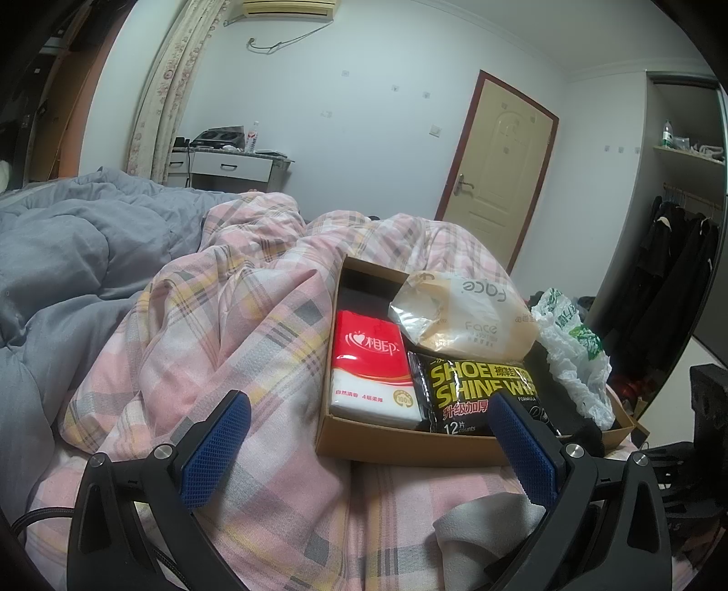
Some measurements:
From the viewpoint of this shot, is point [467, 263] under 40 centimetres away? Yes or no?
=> No
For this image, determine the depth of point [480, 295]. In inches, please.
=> 10.2 inches
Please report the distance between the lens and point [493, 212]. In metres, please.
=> 2.181 metres
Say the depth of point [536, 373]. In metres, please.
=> 0.257 metres
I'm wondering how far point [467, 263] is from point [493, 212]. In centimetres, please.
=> 191.5 centimetres
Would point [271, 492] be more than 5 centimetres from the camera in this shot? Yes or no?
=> Yes
